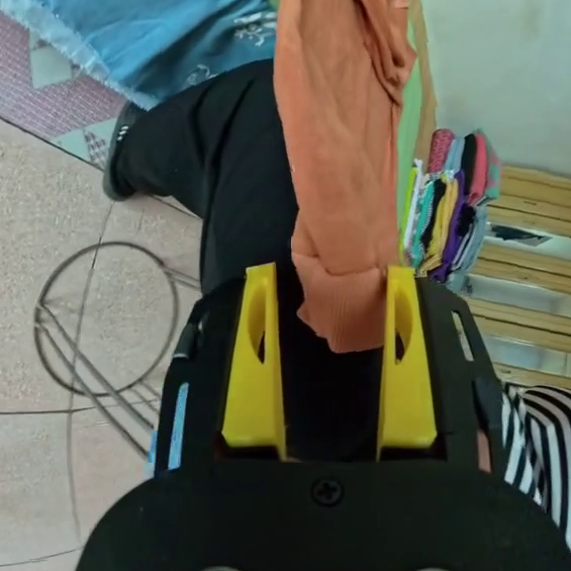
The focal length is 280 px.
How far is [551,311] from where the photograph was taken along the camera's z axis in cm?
115.3

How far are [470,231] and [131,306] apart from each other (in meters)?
1.380

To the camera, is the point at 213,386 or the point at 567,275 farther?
the point at 567,275

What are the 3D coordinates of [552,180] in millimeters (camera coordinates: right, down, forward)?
(1620, -654, 1159)

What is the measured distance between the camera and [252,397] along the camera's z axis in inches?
2.85

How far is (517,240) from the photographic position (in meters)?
1.303

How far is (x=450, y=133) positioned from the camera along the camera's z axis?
1.203 m

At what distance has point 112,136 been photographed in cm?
51.8

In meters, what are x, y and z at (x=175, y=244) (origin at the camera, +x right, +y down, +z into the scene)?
(-0.305, -0.111, 0.751)

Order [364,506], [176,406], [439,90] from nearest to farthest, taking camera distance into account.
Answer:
[364,506] < [176,406] < [439,90]

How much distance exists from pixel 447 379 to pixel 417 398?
1.1cm

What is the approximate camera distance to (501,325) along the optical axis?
1.321 metres

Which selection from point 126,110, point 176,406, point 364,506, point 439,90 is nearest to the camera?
point 364,506

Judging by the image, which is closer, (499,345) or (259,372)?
(259,372)

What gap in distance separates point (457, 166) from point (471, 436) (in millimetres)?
1521

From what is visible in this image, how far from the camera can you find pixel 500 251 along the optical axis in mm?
1334

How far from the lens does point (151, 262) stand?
706 mm

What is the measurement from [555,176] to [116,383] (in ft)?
7.767

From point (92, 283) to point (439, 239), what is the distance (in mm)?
1005

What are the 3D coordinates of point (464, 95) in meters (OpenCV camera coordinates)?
(0.853, -0.950, 1.020)

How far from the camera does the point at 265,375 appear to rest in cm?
7.7

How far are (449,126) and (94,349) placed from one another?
6.106 feet
